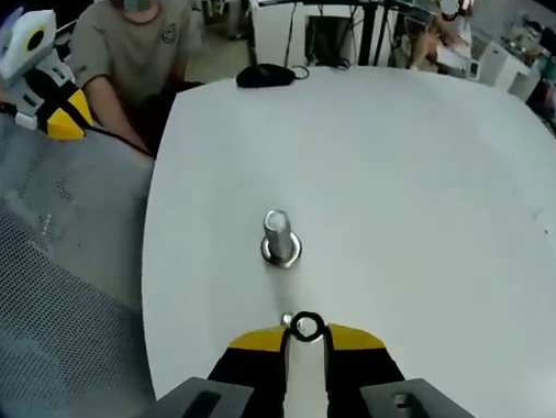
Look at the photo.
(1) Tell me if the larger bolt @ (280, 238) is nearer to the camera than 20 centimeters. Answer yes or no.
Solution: yes
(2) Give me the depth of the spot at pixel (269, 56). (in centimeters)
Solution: about 189.7 centimeters
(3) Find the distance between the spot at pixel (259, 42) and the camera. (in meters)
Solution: about 1.764 meters
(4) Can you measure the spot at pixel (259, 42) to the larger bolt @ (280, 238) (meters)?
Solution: about 2.255 meters
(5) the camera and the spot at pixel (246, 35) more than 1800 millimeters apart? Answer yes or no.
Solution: yes
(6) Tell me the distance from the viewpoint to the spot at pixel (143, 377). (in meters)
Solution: about 0.167 meters
